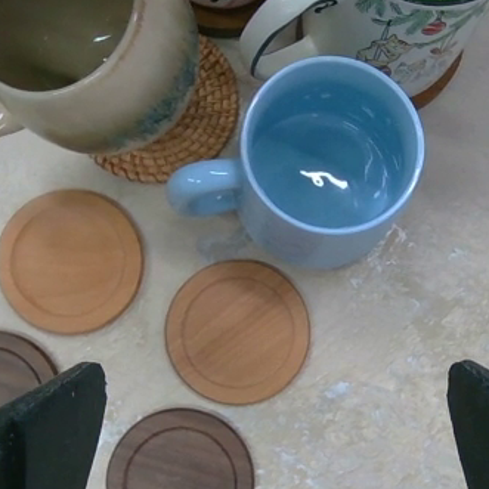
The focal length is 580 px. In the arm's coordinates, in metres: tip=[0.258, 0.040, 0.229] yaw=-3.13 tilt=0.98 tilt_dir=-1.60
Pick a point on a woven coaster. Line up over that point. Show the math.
Woven coaster: at (211, 111)
Where the gripper would land: (262, 365)
Gap right in the image ≈ -0.032 m
Gap up in the image ≈ 0.162 m
Image right, in the arm's axes = (cos(yaw), sin(yaw)) = (cos(-3.13), sin(-3.13)) = (-1.000, -0.012)
Image up, in the arm's axes = (-sin(yaw), cos(yaw)) = (0.012, -1.000)
Move = gap right · image right + gap up · image up = -0.032 · (-1.000, -0.012) + 0.162 · (0.012, -1.000) = (0.034, -0.162) m
Target = tip + move = (0.258, 0.040) + (0.034, -0.162) = (0.292, -0.122) m
Length of the move = √(0.034² + (-0.162)²) = 0.166 m
Lined up before moving (within 0.02 m)? 0.166 ≥ 0.02, so no
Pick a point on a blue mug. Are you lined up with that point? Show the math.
Blue mug: at (330, 163)
Where the gripper would land: (262, 365)
Gap right in the image ≈ 0.042 m
Gap up in the image ≈ 0.128 m
Image right, in the arm's axes = (cos(yaw), sin(yaw)) = (cos(-3.13), sin(-3.13)) = (-1.000, -0.012)
Image up, in the arm's axes = (-sin(yaw), cos(yaw)) = (0.012, -1.000)
Move = gap right · image right + gap up · image up = 0.042 · (-1.000, -0.012) + 0.128 · (0.012, -1.000) = (-0.040, -0.129) m
Target = tip + move = (0.258, 0.040) + (-0.040, -0.129) = (0.218, -0.089) m
Length of the move = √((-0.040)² + (-0.129)²) = 0.135 m
Lined up (within 0.02 m)? 0.135 ≥ 0.02, so no
